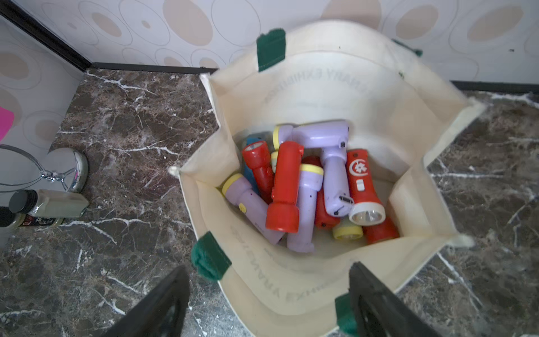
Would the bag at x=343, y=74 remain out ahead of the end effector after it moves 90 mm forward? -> yes
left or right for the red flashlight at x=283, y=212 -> right
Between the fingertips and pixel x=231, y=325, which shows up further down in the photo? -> pixel x=231, y=325
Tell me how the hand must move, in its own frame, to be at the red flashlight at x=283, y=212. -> 18 mm to the right, 70 mm down, 133 mm forward
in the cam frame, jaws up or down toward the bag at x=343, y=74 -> up
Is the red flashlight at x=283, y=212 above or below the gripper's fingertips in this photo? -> above
